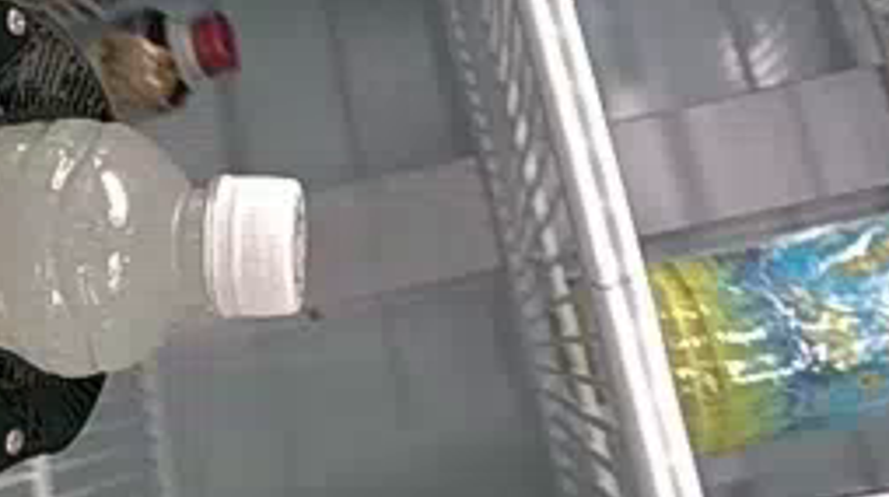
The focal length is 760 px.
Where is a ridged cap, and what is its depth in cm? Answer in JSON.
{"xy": [257, 246], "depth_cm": 15.5}
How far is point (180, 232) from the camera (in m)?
0.155
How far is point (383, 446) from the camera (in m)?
0.561
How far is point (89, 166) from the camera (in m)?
0.145
